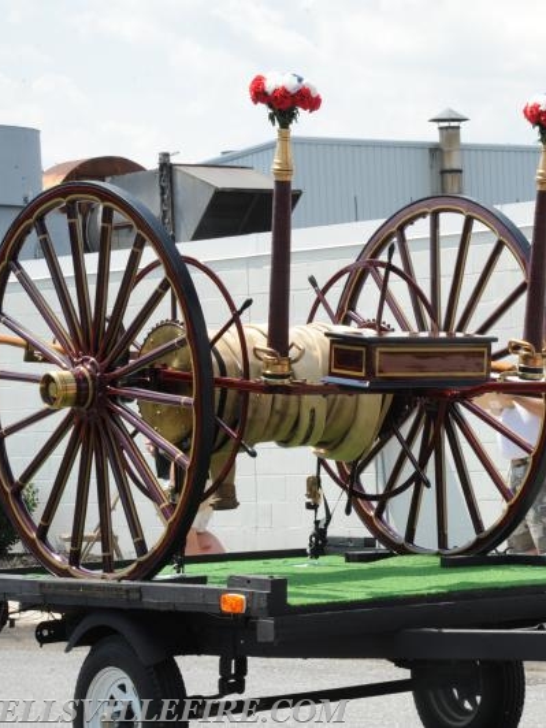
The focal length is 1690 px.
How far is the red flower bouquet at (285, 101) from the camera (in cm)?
631.6
